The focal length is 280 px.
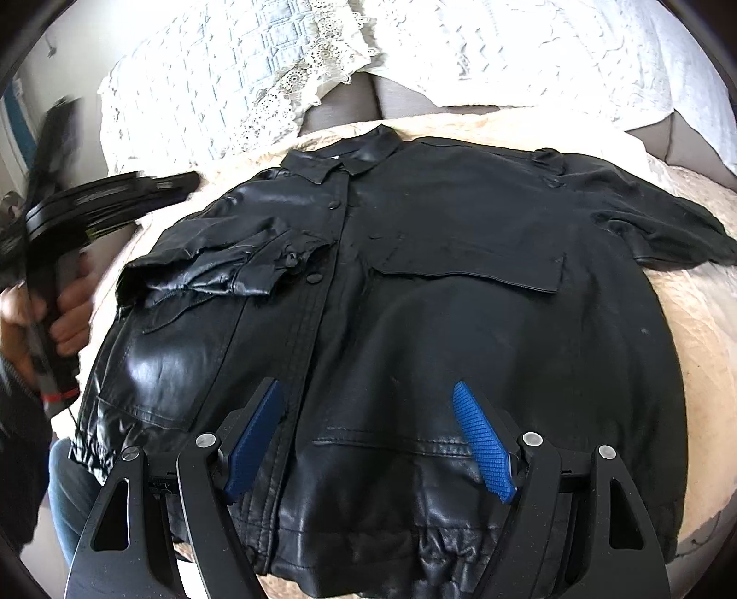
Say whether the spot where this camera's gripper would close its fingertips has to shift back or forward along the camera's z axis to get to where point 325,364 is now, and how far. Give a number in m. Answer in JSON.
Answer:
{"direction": "forward", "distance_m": 0.056}

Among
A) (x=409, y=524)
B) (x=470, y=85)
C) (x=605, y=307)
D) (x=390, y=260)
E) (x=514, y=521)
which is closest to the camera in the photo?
(x=514, y=521)

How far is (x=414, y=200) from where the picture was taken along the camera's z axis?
11.12 inches

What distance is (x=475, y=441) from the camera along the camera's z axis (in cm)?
8.6

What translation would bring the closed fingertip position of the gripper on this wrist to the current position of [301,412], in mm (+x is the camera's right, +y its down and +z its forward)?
(-41, 26, 34)

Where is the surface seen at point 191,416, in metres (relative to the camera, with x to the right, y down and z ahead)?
(-0.125, 0.075, 0.164)

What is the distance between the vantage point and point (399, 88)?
37.7cm

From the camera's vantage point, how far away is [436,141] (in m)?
0.346

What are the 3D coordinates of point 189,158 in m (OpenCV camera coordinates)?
(-0.369, -0.316, 0.440)

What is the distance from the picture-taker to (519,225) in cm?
21.6

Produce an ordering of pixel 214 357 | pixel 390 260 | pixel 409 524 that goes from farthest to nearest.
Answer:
pixel 390 260, pixel 214 357, pixel 409 524

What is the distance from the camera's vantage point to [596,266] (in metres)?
0.166

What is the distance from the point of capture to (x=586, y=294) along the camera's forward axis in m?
0.158

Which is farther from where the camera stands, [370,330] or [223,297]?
[223,297]

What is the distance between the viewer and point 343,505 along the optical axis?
0.379 feet

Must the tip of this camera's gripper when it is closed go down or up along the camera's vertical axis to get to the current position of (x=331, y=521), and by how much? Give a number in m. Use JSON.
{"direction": "down", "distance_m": 0.066}

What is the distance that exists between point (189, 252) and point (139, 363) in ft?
0.443

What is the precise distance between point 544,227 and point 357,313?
0.179 metres

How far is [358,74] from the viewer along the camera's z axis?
0.366 metres

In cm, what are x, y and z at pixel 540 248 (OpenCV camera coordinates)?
(13.9, -5.0, 19.2)

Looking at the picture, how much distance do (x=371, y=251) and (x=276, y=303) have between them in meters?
0.094

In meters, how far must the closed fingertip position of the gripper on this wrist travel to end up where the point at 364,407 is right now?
0.023

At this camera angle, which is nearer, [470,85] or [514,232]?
[514,232]

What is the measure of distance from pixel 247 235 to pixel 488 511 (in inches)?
12.89

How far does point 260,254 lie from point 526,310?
0.233 meters

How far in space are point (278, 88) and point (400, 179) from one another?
29.1 centimetres

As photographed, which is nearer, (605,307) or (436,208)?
(605,307)
